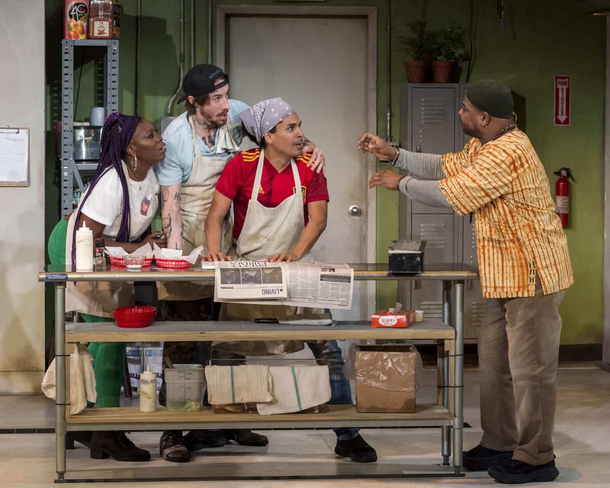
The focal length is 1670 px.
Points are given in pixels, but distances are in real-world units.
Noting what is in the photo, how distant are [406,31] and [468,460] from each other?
5.08m

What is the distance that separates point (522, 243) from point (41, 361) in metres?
4.23

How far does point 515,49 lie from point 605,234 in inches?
58.9

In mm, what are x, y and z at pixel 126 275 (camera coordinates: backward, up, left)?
(-6441, -121, 687)

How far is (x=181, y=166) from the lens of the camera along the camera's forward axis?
7824 mm

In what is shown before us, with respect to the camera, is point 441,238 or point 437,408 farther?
point 441,238

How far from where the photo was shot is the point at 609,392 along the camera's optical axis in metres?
10.2

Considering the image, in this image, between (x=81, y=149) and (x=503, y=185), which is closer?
(x=503, y=185)

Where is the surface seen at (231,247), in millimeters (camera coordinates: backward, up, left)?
(-7914, -18, 351)

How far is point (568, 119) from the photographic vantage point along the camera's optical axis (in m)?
12.0

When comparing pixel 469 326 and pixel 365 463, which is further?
pixel 469 326

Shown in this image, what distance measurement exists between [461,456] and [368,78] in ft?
17.1

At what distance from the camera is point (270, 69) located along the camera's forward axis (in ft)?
38.4

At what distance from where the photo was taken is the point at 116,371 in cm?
740

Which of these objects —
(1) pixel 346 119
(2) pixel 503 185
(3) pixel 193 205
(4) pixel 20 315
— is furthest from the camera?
(1) pixel 346 119

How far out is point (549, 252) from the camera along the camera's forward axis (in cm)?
662

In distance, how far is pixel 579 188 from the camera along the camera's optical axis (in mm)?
12094

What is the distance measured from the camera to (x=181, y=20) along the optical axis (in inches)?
446

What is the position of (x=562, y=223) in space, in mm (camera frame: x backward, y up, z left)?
(-11922, 143, -1842)

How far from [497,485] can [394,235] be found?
5.17 m

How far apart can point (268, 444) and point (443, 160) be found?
162 cm

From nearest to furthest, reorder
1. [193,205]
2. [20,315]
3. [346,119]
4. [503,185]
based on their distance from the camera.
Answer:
[503,185] < [193,205] < [20,315] < [346,119]

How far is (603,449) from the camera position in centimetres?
783
